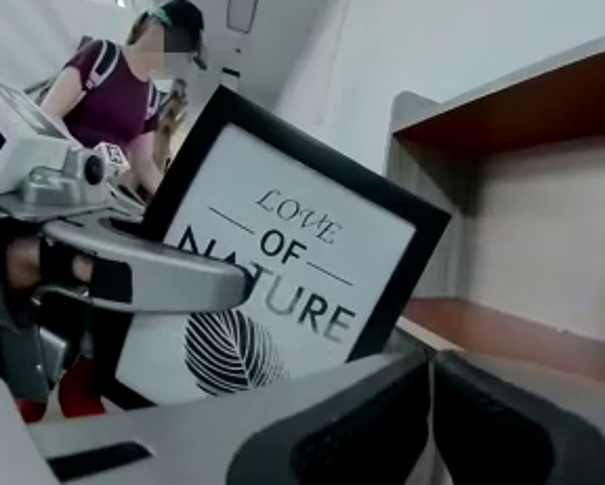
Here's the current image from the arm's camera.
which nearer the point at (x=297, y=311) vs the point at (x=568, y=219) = the point at (x=297, y=311)
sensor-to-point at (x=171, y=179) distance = 0.20 meters
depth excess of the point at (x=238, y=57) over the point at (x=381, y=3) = 3.28 meters
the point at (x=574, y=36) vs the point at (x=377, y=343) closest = the point at (x=377, y=343)
